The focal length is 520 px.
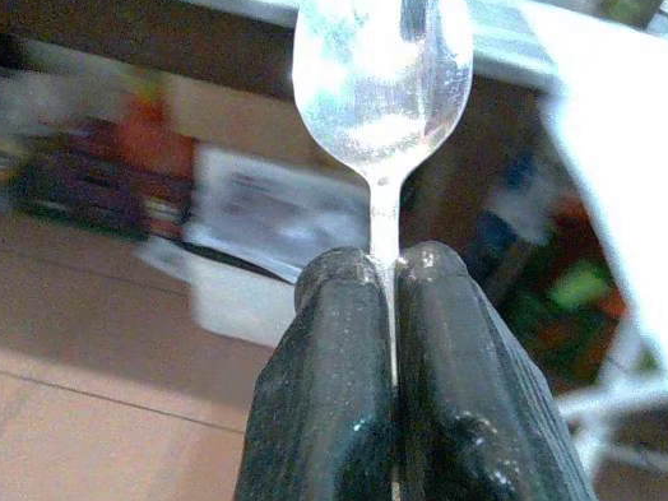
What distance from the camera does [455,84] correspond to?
4.43 inches

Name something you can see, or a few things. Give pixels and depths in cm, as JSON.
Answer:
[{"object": "spoon", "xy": [383, 66], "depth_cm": 11.5}]

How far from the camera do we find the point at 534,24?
1.745 feet

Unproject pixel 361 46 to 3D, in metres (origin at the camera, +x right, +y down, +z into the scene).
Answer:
(0.006, -0.046, 0.116)

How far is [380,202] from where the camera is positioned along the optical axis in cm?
11.3

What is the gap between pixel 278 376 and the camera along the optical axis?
6.6 cm

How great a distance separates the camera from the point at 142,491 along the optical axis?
2.629 ft

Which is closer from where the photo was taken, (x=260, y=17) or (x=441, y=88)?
(x=441, y=88)

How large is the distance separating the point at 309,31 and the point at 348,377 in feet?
0.298

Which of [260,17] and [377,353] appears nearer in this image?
[377,353]

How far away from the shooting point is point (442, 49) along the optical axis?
0.112 m

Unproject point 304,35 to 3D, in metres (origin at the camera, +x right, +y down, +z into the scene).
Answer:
(-0.007, -0.051, 0.122)

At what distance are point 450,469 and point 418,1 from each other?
3.82 inches

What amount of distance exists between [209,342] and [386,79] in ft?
3.156

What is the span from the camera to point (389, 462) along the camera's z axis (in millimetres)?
63

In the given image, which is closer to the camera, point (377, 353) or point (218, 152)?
point (377, 353)

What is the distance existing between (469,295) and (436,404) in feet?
0.068

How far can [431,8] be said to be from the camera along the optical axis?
0.112m
